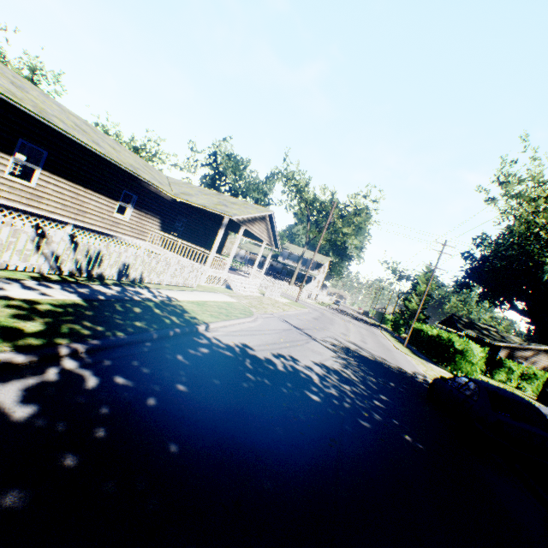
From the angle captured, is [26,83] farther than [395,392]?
Yes

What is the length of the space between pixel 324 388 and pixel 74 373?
5.64 meters

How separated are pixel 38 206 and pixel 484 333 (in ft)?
169

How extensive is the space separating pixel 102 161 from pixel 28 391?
13.7m

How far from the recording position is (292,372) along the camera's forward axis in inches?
297

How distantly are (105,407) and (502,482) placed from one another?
8.03m

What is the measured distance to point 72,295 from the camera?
654 centimetres

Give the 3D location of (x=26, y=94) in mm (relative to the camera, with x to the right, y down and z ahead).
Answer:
(-9944, -7196, 10992)

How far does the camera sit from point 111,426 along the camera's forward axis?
3248mm

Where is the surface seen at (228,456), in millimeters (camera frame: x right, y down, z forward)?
(-585, 2333, 3496)

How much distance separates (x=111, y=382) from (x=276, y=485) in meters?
2.74

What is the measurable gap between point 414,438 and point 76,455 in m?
6.71

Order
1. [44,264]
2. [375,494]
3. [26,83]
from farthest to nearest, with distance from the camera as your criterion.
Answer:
[26,83] > [44,264] > [375,494]

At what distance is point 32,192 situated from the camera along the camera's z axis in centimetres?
1148

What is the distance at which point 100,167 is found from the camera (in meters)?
13.6

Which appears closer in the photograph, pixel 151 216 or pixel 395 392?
pixel 395 392

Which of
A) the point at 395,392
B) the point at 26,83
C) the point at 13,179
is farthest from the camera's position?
the point at 26,83

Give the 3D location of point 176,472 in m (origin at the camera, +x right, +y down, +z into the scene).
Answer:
(-1.06, 2.15, 2.97)

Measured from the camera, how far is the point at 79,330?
196 inches

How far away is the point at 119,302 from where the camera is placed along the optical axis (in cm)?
736

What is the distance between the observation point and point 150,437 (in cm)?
332

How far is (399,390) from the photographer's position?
10234 mm

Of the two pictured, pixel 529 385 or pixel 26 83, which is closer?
pixel 26 83
